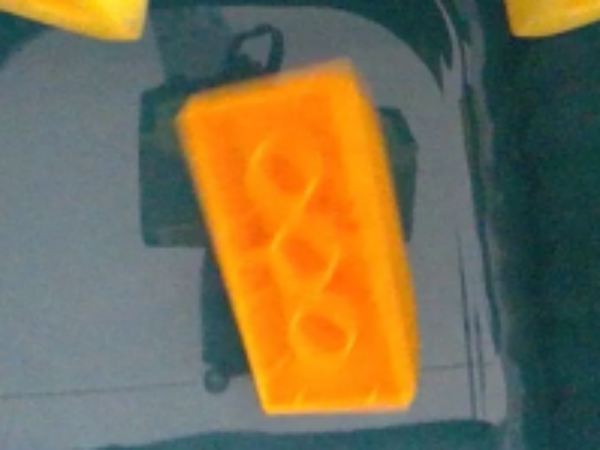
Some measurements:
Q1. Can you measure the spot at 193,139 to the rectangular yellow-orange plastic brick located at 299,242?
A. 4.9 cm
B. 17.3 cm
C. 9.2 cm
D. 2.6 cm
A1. D

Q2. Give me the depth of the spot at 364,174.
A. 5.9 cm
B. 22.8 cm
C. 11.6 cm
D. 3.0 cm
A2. C

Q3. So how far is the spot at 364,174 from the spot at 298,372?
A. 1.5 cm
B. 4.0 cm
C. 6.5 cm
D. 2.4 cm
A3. B

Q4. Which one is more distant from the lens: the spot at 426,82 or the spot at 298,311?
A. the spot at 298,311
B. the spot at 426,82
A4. B

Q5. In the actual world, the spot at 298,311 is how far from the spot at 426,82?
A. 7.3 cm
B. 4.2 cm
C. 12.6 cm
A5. A

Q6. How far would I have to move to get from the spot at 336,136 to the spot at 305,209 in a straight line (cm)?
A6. 1.3 cm.

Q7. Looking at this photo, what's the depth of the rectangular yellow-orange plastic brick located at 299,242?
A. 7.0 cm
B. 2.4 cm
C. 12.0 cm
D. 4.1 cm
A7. C

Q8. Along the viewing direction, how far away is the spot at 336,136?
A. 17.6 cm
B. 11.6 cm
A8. B

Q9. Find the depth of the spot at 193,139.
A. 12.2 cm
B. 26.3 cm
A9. A

